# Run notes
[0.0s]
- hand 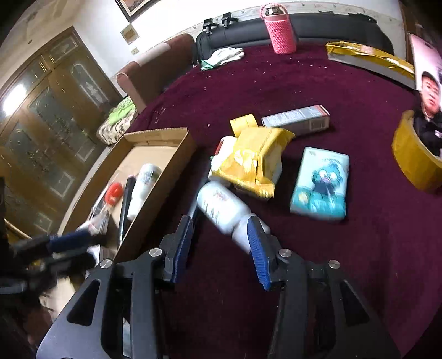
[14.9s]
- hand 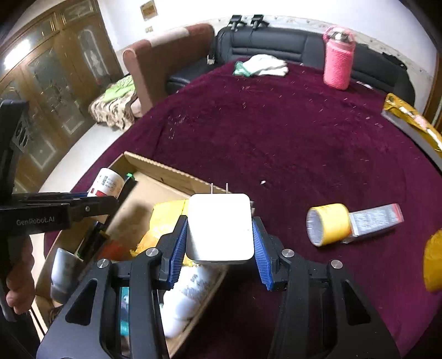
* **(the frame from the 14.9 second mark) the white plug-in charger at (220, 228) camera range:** 11 cm
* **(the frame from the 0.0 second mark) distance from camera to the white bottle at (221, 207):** 16 cm
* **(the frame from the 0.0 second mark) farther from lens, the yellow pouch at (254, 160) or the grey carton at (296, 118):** The grey carton
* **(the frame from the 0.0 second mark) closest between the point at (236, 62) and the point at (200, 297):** The point at (200, 297)
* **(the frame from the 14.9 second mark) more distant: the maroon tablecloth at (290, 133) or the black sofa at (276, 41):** The black sofa
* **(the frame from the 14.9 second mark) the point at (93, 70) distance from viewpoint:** 183 cm
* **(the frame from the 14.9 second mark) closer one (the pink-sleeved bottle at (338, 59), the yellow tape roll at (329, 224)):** The yellow tape roll
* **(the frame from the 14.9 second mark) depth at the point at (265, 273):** 8 cm
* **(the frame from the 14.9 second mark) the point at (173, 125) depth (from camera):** 32 cm
